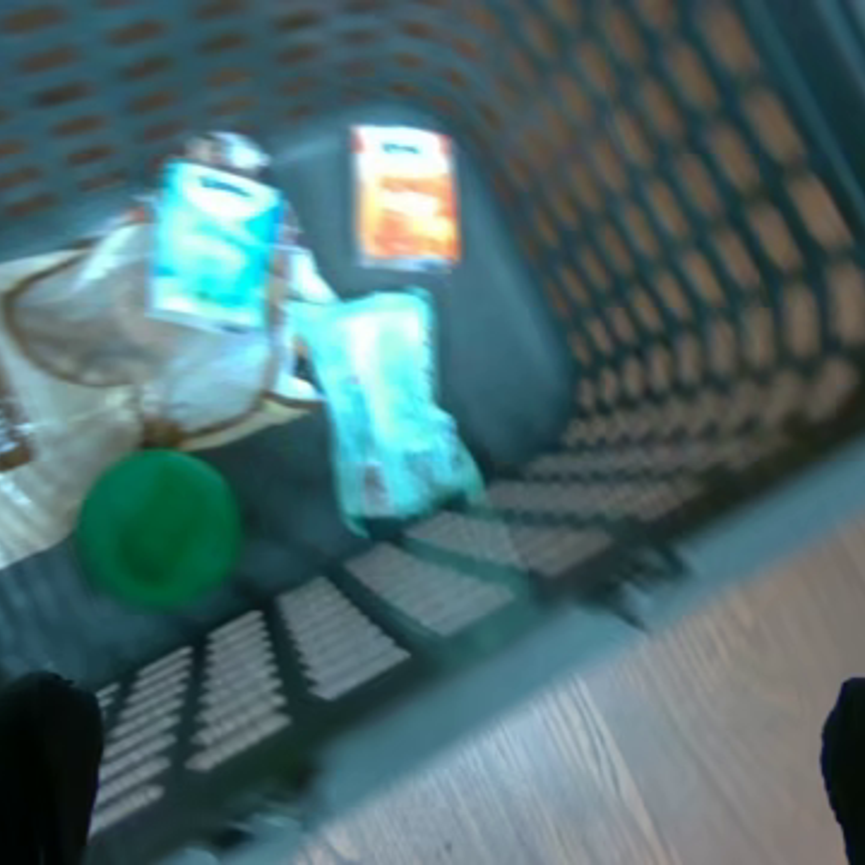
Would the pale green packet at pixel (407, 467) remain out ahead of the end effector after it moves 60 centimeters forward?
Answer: No
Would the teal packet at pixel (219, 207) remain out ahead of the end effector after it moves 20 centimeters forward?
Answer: Yes
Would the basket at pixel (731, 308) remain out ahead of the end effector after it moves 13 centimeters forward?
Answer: Yes
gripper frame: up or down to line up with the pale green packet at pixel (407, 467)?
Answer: Down
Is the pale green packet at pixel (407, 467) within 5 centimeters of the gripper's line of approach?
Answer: No
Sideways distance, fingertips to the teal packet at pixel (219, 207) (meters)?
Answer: Left: 0.111 meters
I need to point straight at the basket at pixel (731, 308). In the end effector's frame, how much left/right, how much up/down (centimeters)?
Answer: Right: 11.9 centimeters / down: 2.6 centimeters
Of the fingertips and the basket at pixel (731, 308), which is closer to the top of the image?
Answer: The basket at pixel (731, 308)
